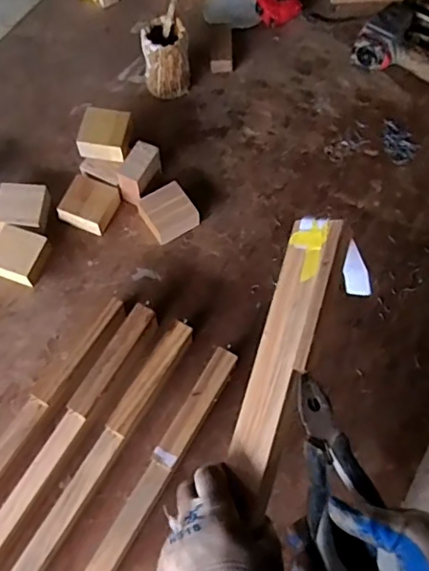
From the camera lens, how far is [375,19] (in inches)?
32.45

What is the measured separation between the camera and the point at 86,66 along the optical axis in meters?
0.84

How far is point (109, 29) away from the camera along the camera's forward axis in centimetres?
87.4

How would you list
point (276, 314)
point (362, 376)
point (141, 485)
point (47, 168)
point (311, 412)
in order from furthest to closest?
point (47, 168) > point (362, 376) > point (141, 485) > point (276, 314) > point (311, 412)

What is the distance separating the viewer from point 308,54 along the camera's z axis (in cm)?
87.1

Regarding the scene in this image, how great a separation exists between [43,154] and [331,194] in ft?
1.35

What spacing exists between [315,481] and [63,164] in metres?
0.56

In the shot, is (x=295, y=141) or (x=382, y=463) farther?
(x=295, y=141)

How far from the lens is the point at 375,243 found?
73.0 centimetres

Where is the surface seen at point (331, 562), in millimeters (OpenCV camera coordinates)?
(90, 215, 407)

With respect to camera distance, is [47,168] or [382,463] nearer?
[382,463]

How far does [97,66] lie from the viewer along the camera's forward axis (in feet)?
2.78

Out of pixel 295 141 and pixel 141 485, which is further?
pixel 295 141

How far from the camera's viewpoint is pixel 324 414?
1.517 feet

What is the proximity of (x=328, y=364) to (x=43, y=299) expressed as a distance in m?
0.37

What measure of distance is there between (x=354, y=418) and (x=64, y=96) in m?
0.61

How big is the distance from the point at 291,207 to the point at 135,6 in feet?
1.42

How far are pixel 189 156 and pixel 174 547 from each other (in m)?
0.55

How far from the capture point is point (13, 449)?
0.58 m

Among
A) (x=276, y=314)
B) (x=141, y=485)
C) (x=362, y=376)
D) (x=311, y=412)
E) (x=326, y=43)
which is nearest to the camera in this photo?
(x=311, y=412)

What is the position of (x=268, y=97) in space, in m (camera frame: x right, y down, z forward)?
(0.083, -0.284, 0.842)

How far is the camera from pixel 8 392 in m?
0.64

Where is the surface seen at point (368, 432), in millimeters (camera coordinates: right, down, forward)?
(179, 171, 622)
